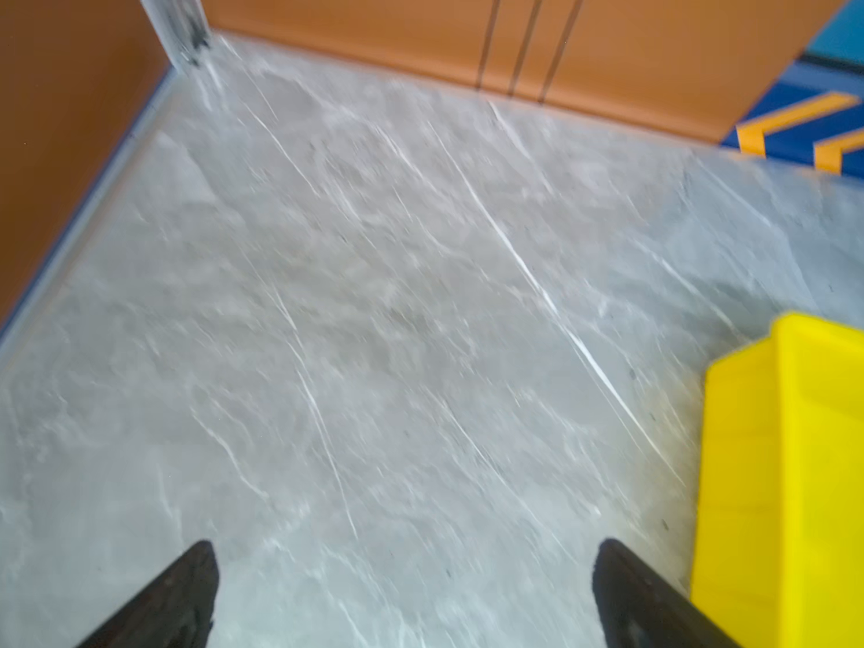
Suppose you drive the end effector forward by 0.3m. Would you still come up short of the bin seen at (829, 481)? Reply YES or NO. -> NO.
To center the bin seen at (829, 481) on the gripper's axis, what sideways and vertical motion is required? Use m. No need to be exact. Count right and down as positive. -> (0.30, 0.13)
